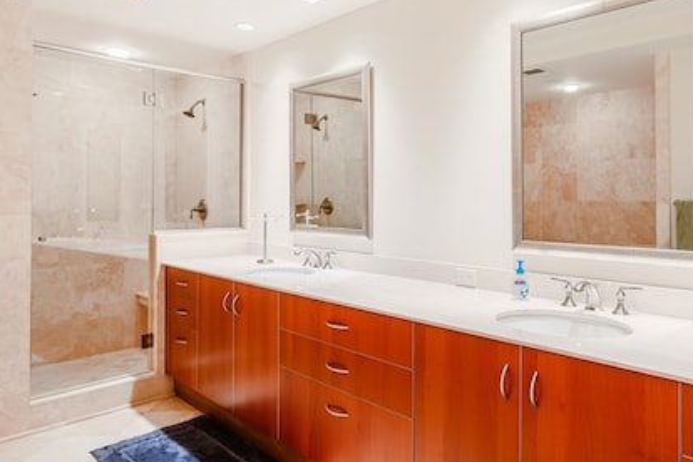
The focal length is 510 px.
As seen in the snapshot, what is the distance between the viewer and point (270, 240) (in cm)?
365

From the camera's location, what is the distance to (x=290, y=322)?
235cm

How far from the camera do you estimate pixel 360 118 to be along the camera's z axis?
2.90m

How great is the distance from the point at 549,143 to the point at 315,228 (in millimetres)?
1656

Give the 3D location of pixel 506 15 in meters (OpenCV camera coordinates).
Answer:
(0.71, -0.95, 2.14)

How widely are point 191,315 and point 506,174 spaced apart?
205cm

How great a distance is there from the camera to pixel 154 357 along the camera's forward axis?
3.50 metres

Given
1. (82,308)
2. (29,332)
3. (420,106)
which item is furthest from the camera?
(82,308)

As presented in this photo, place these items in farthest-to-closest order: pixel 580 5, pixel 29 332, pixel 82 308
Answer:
pixel 82 308, pixel 29 332, pixel 580 5

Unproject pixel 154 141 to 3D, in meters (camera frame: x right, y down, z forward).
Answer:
(-1.33, -0.64, 3.78)

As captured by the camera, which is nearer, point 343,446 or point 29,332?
point 343,446

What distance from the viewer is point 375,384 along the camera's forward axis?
1929mm

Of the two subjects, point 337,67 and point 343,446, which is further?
point 337,67

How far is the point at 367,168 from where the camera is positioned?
2865 millimetres

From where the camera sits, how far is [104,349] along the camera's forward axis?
3755 mm

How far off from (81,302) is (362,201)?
2140 mm

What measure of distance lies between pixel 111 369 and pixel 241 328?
134 centimetres

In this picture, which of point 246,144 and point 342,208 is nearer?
point 342,208

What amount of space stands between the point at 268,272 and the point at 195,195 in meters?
1.11

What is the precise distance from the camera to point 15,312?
117 inches

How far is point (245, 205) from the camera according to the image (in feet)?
12.8

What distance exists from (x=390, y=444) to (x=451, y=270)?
87 cm

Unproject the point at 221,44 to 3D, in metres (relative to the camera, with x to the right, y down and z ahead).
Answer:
(-0.87, -1.34, 3.74)
